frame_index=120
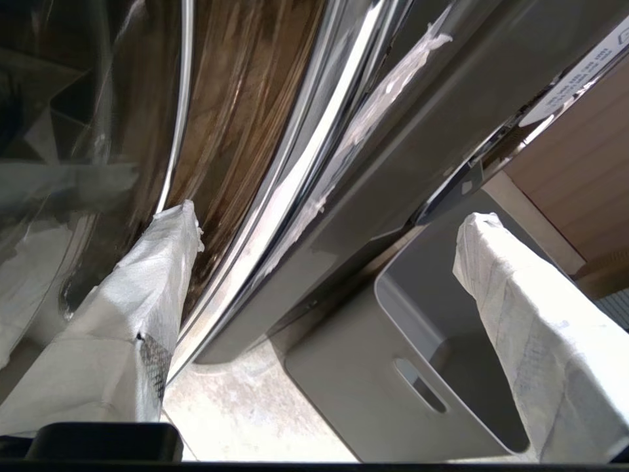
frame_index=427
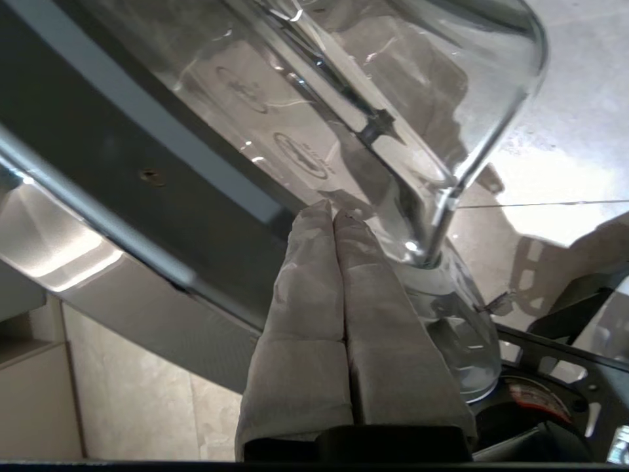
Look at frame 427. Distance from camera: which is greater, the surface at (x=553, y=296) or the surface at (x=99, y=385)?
Probably the surface at (x=99, y=385).

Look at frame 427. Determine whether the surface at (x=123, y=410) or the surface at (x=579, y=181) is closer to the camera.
The surface at (x=579, y=181), by the look of it.

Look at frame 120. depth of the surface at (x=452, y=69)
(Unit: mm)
234 mm.

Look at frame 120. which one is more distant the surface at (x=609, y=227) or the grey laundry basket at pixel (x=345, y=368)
The surface at (x=609, y=227) is the farther one.

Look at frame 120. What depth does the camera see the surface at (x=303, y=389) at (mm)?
Estimated at 692 mm.

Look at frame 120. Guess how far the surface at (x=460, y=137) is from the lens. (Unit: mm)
It's about 281 mm away.

